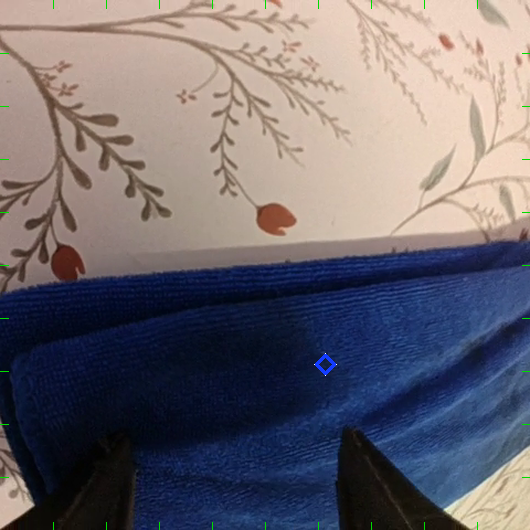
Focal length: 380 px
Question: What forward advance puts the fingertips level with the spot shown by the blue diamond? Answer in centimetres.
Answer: 1.7 cm

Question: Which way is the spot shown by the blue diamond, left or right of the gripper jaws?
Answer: right

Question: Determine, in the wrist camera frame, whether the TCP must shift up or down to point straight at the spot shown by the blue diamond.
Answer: up

